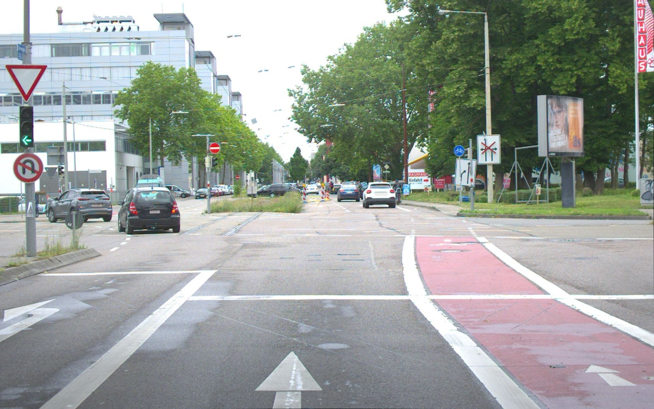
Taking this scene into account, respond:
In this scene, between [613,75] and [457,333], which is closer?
[457,333]

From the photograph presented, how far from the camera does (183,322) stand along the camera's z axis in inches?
521

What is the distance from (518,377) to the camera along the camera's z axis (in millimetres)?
9521

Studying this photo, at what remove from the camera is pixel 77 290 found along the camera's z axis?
57.7ft

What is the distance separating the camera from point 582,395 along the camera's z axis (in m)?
8.76

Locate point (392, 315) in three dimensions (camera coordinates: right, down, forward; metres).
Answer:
(0.80, 1.35, 13.77)

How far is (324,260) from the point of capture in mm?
24036

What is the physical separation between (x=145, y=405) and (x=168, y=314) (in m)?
5.71

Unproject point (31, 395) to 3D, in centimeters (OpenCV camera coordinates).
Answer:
(-221, 146, 878)

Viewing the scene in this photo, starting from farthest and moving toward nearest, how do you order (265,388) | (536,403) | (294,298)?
(294,298) → (265,388) → (536,403)

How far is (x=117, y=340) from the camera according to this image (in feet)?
38.4

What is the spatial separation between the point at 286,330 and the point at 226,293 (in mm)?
4177

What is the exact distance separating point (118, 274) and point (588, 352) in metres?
11.7

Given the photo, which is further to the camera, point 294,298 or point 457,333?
point 294,298

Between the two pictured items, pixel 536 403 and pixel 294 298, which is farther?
pixel 294 298

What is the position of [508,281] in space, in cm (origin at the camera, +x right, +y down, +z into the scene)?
(287, 125, 1823)

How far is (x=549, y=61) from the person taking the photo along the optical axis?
78675mm

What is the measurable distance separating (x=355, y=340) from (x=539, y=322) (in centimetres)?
255

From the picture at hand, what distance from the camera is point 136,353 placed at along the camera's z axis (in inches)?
430

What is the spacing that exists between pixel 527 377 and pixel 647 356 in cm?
170

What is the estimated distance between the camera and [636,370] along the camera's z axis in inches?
386

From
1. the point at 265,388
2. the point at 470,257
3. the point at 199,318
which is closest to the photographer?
the point at 265,388

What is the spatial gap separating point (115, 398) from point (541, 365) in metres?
3.70
